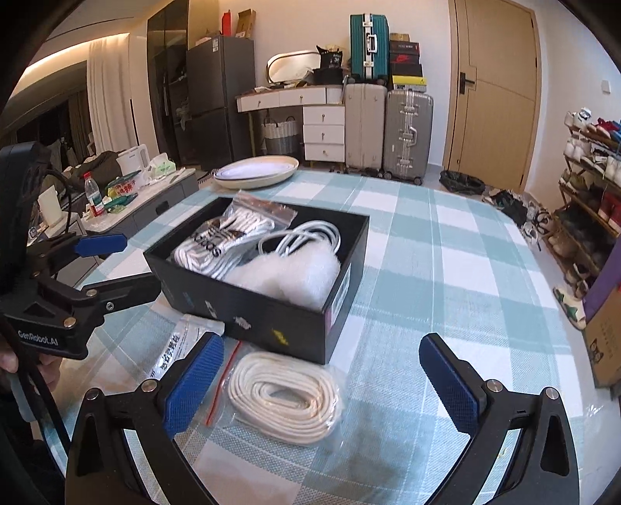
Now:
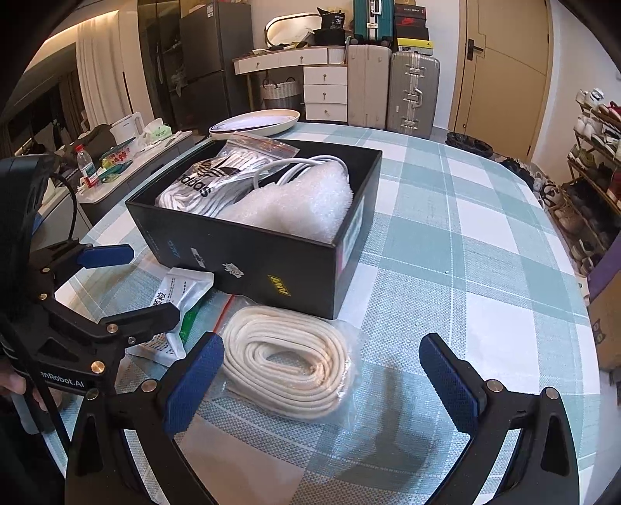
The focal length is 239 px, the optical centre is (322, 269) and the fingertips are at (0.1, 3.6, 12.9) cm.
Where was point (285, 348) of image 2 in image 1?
[285, 387]
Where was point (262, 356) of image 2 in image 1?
[266, 393]
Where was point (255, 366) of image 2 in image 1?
[260, 401]
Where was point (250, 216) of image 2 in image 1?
[256, 284]
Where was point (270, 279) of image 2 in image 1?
[273, 331]
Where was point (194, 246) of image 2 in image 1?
[207, 299]
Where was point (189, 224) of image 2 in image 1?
[203, 282]
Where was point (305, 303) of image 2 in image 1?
[301, 352]
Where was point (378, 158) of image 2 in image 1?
[365, 224]
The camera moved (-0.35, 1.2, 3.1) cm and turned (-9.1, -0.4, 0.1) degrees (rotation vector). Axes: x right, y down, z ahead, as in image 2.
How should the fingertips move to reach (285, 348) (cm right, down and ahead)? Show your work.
Match in image 1: (285, 387)
Lens distortion: small
With the camera's turn undone = (285, 387) rotated by (9.1, 0.4, -0.1) degrees = (289, 343)
Parallax in y = 343 - 348 = -5 px, too small to triangulate
Estimated depth ≈ 12.4 cm
Right of the camera ≈ -2.0 cm
Down from the camera ≈ 4.3 cm
From the fingertips = (right, down, depth) - fingertips = (-2.0, 4.3, 12.4) - (0.1, 3.6, 12.9) = (-2.1, 0.7, -0.5) cm
Between the fingers? maybe
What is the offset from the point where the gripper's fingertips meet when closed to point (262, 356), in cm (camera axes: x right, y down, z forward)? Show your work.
Match in image 1: (266, 393)
Lens distortion: too large to triangulate
Estimated depth ≈ 12.2 cm
Right of the camera ≈ -3.3 cm
Down from the camera ≈ 4.7 cm
From the fingertips = (right, down, depth) - fingertips = (-3.3, 4.7, 12.2) - (0.1, 3.6, 12.9) = (-3.4, 1.1, -0.7) cm
Between the fingers? maybe
